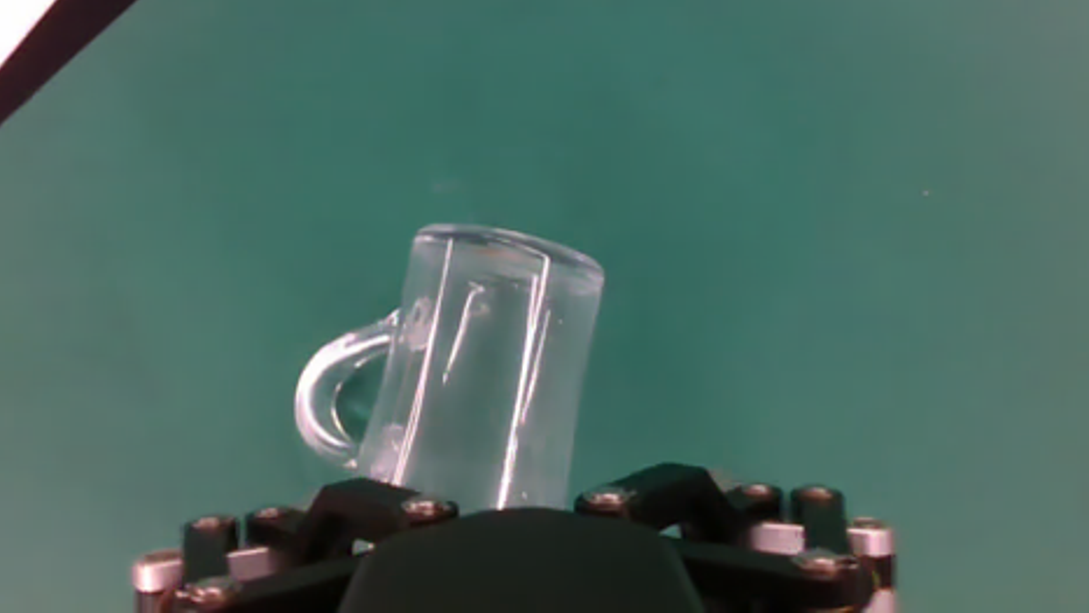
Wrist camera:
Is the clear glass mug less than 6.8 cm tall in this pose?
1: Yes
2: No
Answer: 1
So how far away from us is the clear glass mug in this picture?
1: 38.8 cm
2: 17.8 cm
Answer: 1
